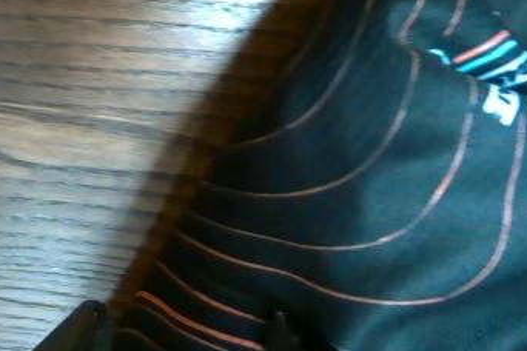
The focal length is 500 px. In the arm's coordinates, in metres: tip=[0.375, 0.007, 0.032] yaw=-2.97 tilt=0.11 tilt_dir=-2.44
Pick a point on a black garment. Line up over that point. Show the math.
Black garment: pixel (518, 77)
Spot straight below the gripper: (175, 217)
Error right in the picture ≈ 0.068 m
Error up in the picture ≈ 0.043 m
Picture right, in the arm's axes = (cos(yaw), sin(yaw)) = (cos(-2.97), sin(-2.97)) = (-0.985, -0.171)
Picture up, in the arm's axes = (-sin(yaw), cos(yaw)) = (0.171, -0.985)
Move = error right * picture right + error up * picture up = 0.068 * (-0.985, -0.171) + 0.043 * (0.171, -0.985) = (-0.060, -0.054) m
New position = tip + move = (0.375, 0.007) + (-0.060, -0.054) = (0.315, -0.047) m
Distance to move = sqrt((-0.060)^2 + (-0.054)^2) = 0.081 m
Lined up already (within 0.02 m)? 0.081 >= 0.02, so no
